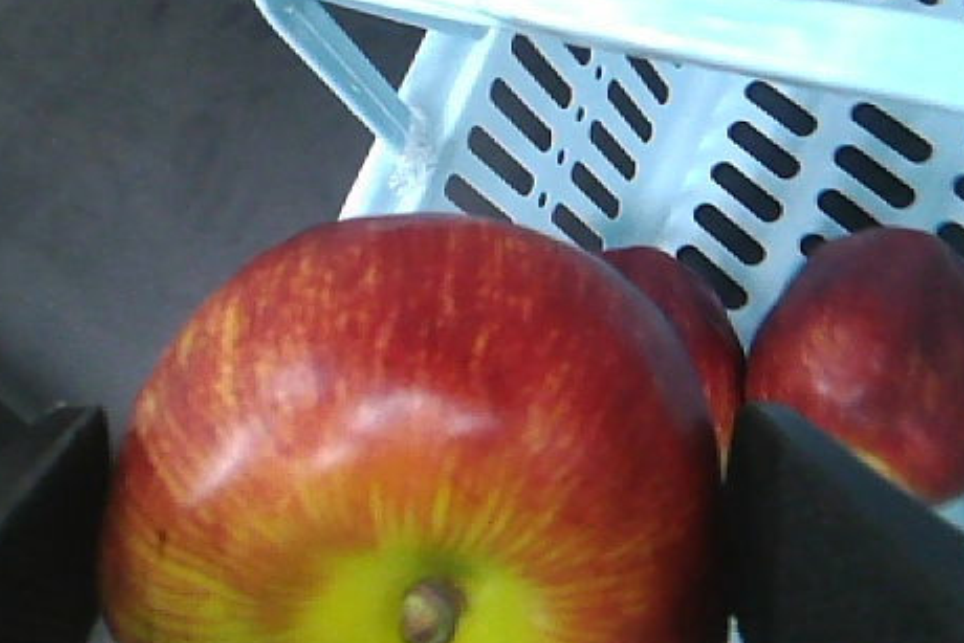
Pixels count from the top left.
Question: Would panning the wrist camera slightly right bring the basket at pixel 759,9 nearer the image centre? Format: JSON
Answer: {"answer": "yes"}

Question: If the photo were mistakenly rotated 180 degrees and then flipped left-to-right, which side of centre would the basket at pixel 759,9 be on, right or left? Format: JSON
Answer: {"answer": "right"}

